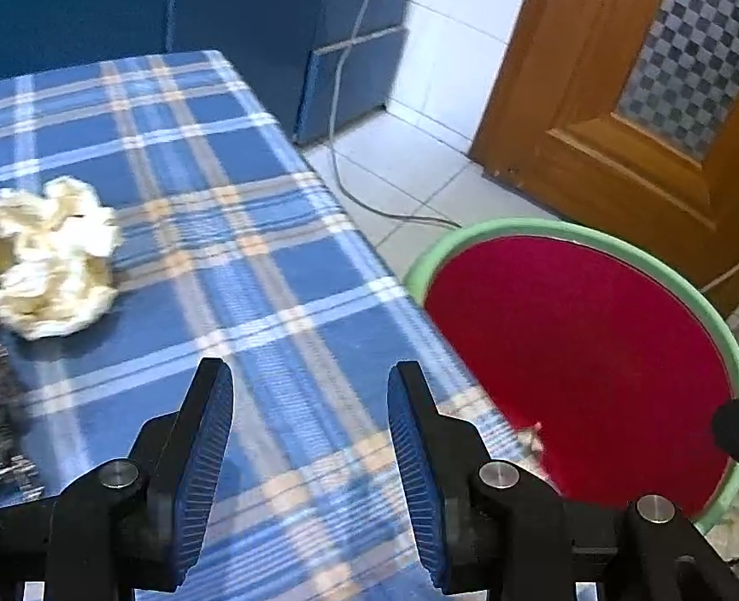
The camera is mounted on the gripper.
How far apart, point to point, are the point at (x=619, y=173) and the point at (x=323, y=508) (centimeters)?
Straight line: 121.5 cm.

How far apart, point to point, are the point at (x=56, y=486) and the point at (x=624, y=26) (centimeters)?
Straight line: 121.7 cm.

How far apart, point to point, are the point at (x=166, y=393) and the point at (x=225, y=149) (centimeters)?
Straight line: 16.5 cm.

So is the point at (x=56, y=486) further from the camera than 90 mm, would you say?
yep

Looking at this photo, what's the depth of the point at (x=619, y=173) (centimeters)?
The camera is 115.2 cm from the point at (x=619, y=173).

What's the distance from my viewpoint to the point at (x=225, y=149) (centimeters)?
29.6 cm from the camera.

